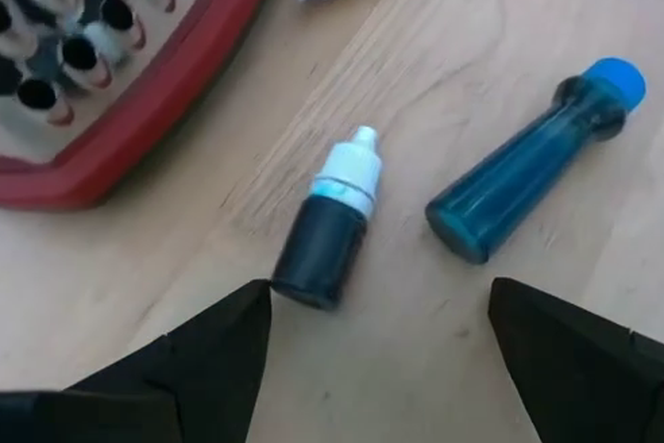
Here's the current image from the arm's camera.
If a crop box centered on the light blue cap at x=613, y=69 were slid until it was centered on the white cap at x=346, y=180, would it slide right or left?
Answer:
left
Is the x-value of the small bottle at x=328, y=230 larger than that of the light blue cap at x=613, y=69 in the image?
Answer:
no
